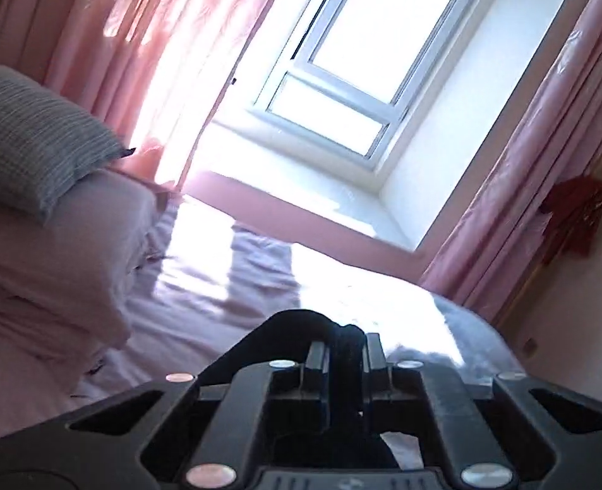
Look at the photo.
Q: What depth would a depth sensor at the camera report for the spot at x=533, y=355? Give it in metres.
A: about 2.23 m
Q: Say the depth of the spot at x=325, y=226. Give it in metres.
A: about 2.04 m
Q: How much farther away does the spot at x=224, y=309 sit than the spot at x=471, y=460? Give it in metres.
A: about 0.91 m
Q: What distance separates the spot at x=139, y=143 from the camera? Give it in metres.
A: about 1.65 m
